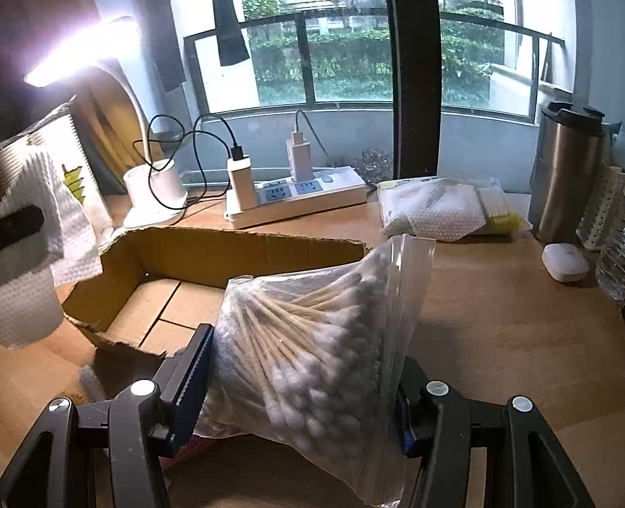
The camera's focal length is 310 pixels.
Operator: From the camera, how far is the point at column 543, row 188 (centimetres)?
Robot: 28.4 cm.
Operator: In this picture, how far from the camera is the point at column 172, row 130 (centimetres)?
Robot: 42.1 cm.
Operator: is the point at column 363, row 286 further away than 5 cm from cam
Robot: Yes.
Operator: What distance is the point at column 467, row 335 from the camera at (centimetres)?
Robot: 23.3 cm.
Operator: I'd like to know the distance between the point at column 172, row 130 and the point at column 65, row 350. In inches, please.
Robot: 14.1 in.
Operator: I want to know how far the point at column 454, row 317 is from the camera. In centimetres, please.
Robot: 25.0 cm.
